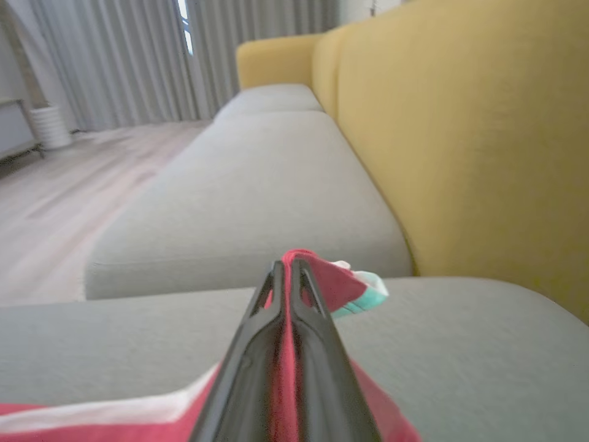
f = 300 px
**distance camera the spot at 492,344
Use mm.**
255 millimeters

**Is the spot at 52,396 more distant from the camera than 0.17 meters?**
Yes

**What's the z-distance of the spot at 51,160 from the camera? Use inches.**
95.6 inches

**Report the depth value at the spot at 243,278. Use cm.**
46.0 centimeters

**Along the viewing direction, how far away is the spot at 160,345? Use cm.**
26.3 centimeters

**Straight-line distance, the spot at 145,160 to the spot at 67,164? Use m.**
0.699 meters

